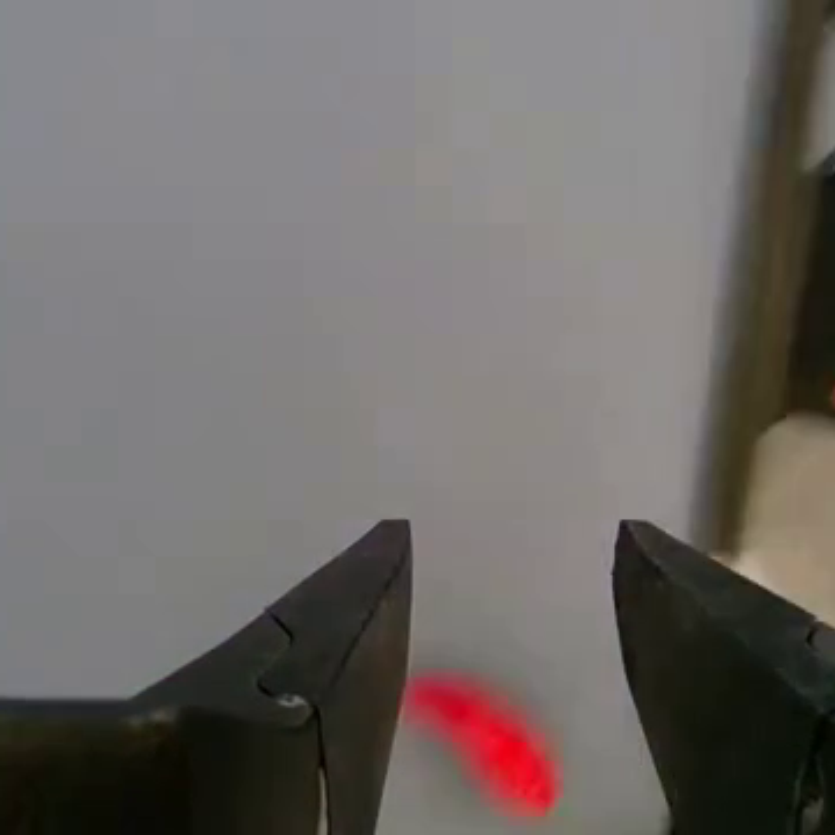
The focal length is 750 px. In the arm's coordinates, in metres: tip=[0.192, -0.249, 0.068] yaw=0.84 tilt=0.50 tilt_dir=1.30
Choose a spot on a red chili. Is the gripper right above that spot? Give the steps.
Red chili: pixel (485, 741)
Where the gripper would land: (329, 469)
Error right in the image ~ 0.039 m
Error up in the image ~ -0.075 m
Image right, in the arm's axes = (cos(yaw), sin(yaw)) = (cos(0.84), sin(0.84)) = (0.667, 0.745)
Image up, in the arm's axes = (-sin(yaw), cos(yaw)) = (-0.745, 0.667)
Move = error right * image right + error up * image up = 0.039 * (0.667, 0.745) + (-0.075) * (-0.745, 0.667) = (0.082, -0.021) m
Target = tip + move = (0.192, -0.249) + (0.082, -0.021) = (0.274, -0.270) m
Distance to move = sqrt(0.082**2 + (-0.021)**2) = 0.085 m
Lined up (within 0.02 m)? 0.085 >= 0.02, so no
